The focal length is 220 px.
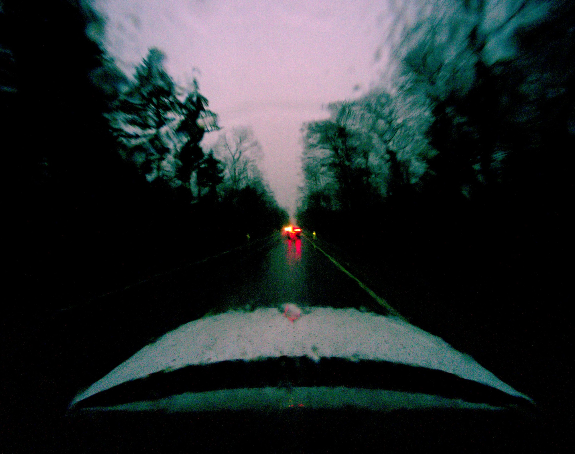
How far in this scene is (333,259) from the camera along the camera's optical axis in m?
10.0

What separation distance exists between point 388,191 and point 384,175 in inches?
59.3

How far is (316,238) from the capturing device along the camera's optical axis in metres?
27.0

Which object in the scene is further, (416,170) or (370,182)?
(370,182)

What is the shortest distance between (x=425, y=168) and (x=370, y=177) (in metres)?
10.4

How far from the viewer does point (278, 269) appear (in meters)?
7.73

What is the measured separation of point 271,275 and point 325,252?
598cm

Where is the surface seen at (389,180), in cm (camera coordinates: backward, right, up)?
(-2014, 918, 416)

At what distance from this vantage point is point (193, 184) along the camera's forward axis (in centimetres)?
2461

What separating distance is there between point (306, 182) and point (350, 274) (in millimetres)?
29601

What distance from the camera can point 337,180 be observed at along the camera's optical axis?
3529 cm

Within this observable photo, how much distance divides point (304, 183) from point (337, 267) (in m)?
28.6

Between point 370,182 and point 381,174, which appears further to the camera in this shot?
point 370,182

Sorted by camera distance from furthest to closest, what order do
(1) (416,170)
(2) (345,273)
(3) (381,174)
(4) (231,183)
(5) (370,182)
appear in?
1. (4) (231,183)
2. (5) (370,182)
3. (3) (381,174)
4. (1) (416,170)
5. (2) (345,273)

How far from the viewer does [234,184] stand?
43140mm

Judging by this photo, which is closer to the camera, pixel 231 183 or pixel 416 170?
pixel 416 170

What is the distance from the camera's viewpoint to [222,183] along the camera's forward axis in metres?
32.4

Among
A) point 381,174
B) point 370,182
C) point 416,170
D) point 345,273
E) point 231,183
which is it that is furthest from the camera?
point 231,183

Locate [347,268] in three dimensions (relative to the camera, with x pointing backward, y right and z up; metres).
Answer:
(-8.00, 2.07, -1.56)

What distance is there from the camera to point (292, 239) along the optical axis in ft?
97.2

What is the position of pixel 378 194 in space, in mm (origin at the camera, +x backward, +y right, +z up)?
(-22973, 9256, 3246)

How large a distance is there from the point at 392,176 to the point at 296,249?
15089 millimetres

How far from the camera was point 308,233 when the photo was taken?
2711 centimetres
